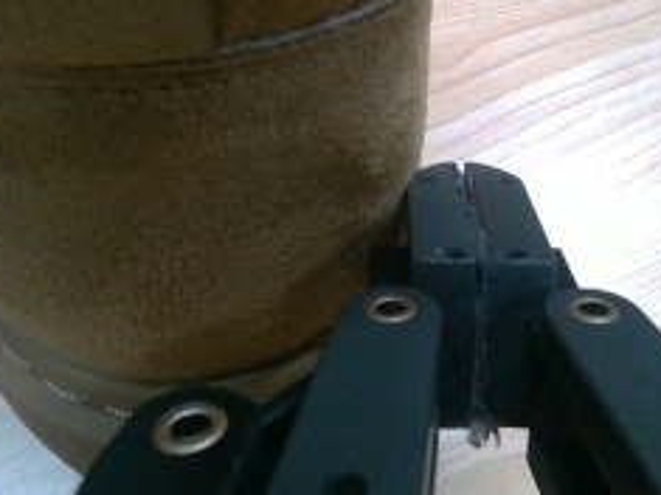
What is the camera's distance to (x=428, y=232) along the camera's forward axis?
0.09 metres

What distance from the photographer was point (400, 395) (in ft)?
0.20

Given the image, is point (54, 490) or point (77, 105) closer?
point (77, 105)

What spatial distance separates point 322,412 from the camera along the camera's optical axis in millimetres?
61

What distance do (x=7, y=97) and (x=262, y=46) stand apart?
0.03 metres

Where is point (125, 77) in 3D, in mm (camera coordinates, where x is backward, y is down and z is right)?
(-67, -18, -21)

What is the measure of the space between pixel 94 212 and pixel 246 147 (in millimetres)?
20

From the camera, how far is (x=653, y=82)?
209mm

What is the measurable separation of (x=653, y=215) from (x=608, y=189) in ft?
0.05

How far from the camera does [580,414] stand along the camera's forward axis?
64 millimetres

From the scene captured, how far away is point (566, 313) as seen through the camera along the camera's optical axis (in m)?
0.07

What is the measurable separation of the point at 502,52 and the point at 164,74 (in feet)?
0.56

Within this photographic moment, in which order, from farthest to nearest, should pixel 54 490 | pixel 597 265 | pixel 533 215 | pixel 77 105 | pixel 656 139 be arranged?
pixel 656 139, pixel 597 265, pixel 54 490, pixel 533 215, pixel 77 105

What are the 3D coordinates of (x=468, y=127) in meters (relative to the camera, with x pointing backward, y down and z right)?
(-0.190, -0.038, 0.044)

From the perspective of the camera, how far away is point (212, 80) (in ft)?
0.23

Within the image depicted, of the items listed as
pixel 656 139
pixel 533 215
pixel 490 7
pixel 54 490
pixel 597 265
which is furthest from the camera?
pixel 490 7

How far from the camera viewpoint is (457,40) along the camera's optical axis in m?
0.21

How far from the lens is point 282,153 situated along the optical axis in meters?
0.08

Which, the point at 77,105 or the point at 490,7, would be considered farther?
the point at 490,7

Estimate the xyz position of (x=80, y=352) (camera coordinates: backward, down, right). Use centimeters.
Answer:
(-9.3, 1.5, -3.5)

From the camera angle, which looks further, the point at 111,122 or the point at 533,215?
the point at 533,215

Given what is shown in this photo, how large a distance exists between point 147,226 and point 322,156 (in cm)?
2.5

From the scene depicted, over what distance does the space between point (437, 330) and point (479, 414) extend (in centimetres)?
2.3
